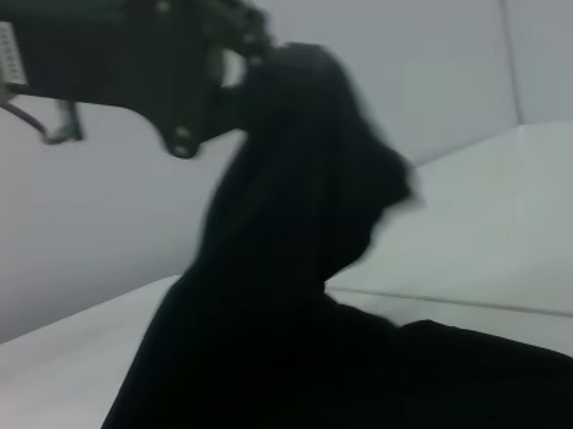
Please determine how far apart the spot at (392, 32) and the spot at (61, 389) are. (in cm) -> 65.1 centimetres
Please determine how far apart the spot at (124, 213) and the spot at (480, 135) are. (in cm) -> 52.7 centimetres
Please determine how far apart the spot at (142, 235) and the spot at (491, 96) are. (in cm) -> 54.2 centimetres
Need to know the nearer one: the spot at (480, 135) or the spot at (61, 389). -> the spot at (61, 389)
